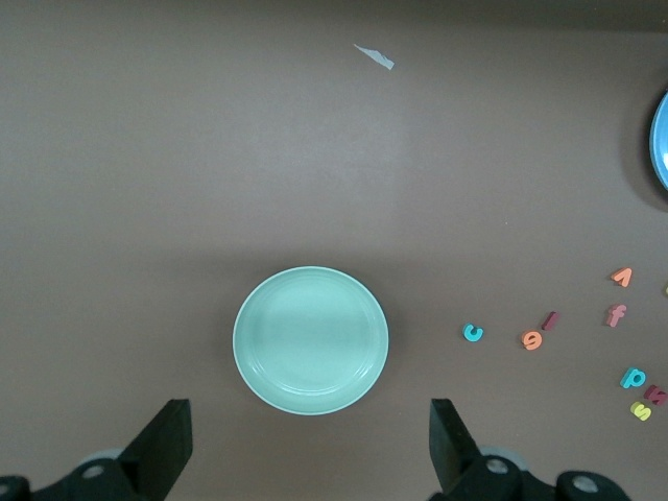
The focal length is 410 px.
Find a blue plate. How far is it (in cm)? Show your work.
Pixel: (309, 341)
Endpoints: (233, 340), (387, 340)
Span in the image = 387 − 233 = 154 px
Real span ≈ 19.6 cm
Distance = focal length × real span / span in the image = 410 × 19.6 / 154 = 52.2 cm
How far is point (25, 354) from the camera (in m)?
0.522
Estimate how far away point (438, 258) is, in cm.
53.0
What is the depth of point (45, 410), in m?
0.534
